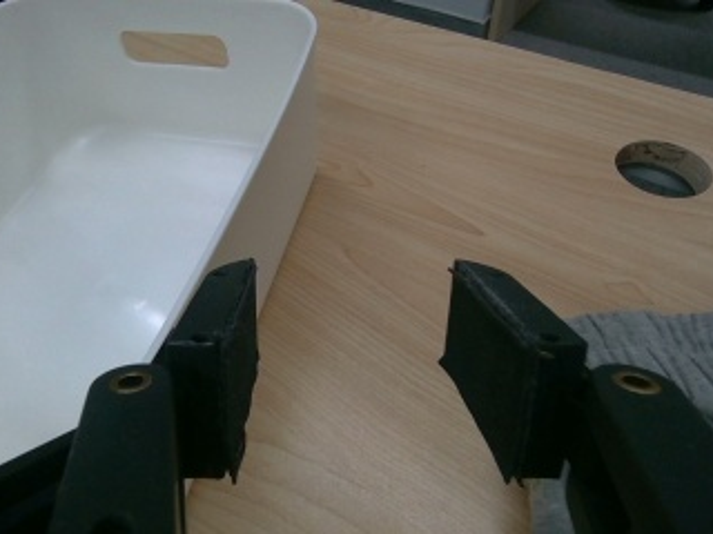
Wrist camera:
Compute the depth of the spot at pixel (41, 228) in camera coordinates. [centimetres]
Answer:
28.2 centimetres
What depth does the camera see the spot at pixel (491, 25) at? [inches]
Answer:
56.7 inches
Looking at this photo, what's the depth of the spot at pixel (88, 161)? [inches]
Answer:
12.6 inches
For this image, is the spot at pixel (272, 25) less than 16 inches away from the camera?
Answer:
yes
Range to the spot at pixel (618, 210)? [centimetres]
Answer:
27.9 centimetres
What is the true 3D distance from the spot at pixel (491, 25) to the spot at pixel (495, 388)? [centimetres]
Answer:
158.2 centimetres
